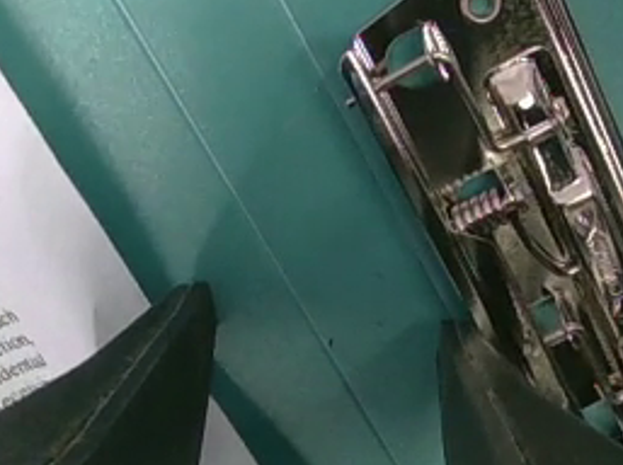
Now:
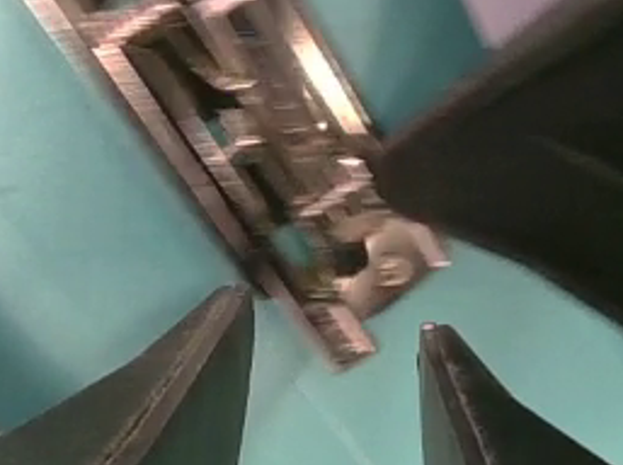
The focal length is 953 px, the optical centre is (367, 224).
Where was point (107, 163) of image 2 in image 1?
[428, 332]
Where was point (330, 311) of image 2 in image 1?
out of view
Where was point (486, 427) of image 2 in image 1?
on the gripper
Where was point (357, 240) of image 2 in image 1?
out of view
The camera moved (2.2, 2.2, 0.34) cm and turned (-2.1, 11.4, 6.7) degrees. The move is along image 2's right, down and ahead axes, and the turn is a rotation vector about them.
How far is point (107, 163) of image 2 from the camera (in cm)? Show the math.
In image 1: (428, 332)
Lens distortion: small
With the camera's turn undone = (428, 332) rotated by (2.1, -11.4, -6.7) degrees = (248, 301)
Disparity in x = 248 - 107 = 141 px
Pixels from centre = 248 - 367 = -119 px
Depth = (focal length * move right - pixels from centre * move ahead) / disparity = (953 * 2.2 - (-119) * 0.34) / 141 = (2096.6 - (-40.46)) / 141 = 2137.06 / 141 = 15.2 cm
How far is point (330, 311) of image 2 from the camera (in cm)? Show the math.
In image 1: out of view, so can't triangulate
Estimated depth ≈ 16.8 cm
